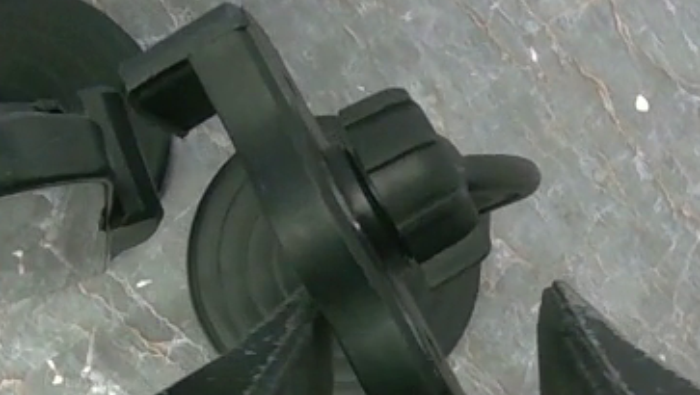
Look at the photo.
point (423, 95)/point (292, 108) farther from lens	point (423, 95)
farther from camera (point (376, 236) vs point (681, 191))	point (681, 191)
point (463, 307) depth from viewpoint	32.9 centimetres
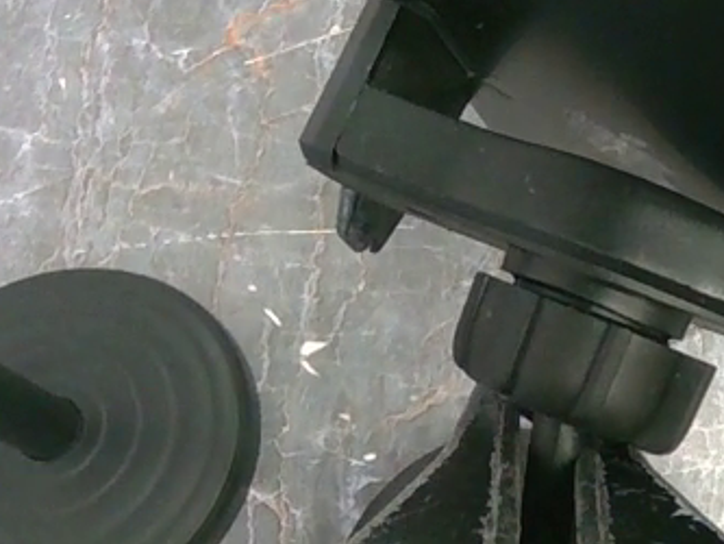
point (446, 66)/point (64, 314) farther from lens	point (64, 314)
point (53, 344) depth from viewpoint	32.0 centimetres
